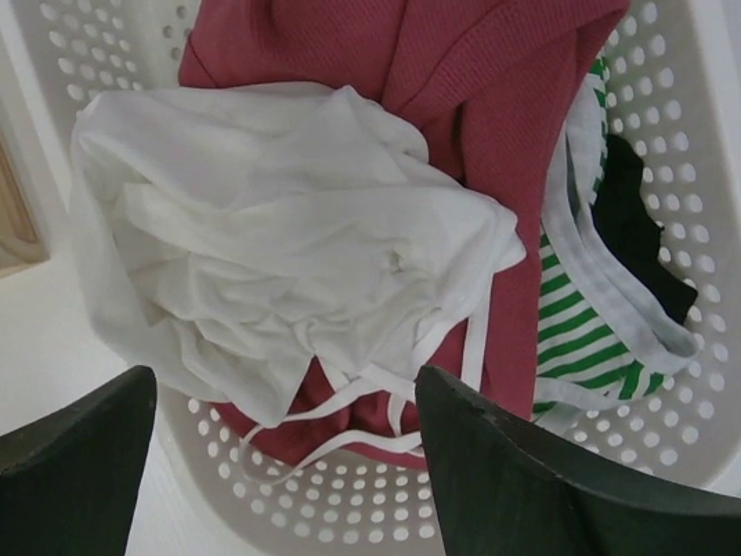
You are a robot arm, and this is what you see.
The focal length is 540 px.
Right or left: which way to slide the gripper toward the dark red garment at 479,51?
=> right
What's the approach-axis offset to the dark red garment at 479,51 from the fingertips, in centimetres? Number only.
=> 9.6
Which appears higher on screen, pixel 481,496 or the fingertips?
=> the fingertips
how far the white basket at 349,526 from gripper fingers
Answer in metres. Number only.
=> 0.143
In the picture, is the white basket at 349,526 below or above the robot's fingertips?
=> below
